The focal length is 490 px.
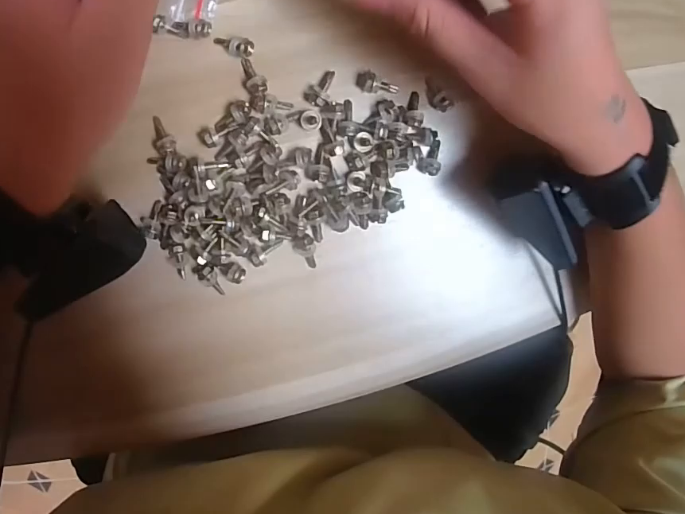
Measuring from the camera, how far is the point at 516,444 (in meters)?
0.448

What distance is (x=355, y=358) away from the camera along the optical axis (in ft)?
0.949

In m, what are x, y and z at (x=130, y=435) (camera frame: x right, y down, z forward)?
(-0.134, 0.118, 0.281)

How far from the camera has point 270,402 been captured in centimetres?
28.7

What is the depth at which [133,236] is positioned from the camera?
0.685 feet

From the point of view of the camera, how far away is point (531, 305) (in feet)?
1.002

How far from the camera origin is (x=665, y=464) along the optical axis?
22.6 centimetres

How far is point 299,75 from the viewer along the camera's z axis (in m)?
0.242

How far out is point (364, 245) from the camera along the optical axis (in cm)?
27.2

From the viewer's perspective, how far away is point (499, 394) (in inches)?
16.32
